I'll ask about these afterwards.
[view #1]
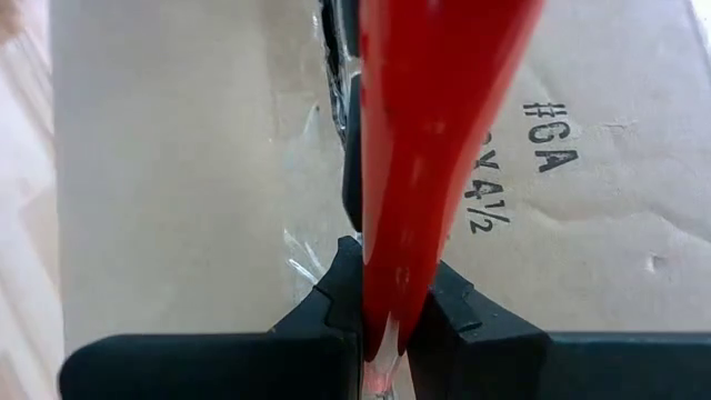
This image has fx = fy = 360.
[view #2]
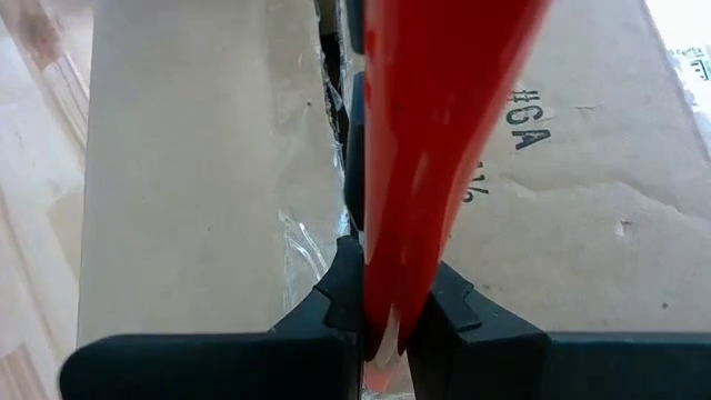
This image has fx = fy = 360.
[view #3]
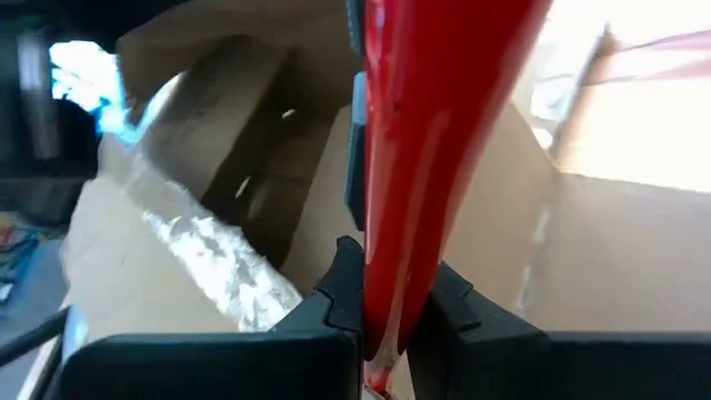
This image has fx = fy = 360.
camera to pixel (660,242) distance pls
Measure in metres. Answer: about 0.184 m
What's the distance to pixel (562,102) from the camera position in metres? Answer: about 0.236 m
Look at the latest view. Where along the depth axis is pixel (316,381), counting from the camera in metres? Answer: about 0.036 m
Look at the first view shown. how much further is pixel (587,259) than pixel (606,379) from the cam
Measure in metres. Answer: about 0.191 m
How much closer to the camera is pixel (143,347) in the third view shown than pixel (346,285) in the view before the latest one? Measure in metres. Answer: 0.040 m
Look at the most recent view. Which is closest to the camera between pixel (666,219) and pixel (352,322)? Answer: pixel (352,322)
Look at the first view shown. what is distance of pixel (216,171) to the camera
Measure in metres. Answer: about 0.279 m
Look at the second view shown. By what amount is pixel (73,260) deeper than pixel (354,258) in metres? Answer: about 0.222 m
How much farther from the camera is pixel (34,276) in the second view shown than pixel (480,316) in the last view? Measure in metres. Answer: 0.254 m
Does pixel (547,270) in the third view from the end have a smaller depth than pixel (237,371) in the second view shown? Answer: no
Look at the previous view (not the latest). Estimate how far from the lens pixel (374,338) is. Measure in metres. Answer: about 0.081 m
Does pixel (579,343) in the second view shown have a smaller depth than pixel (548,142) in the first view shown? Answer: yes
